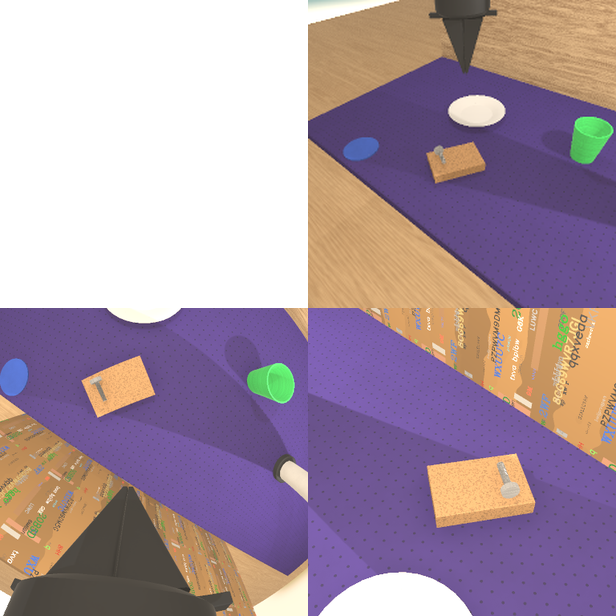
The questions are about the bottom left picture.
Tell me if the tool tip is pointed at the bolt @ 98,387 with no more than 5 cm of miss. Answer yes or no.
no
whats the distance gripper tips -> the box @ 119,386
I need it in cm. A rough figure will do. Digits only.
28
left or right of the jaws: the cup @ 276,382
right
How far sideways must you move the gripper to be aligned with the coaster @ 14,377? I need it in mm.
left by 305
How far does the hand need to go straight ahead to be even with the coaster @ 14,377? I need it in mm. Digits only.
279
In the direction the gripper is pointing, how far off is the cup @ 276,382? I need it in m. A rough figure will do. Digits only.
0.25
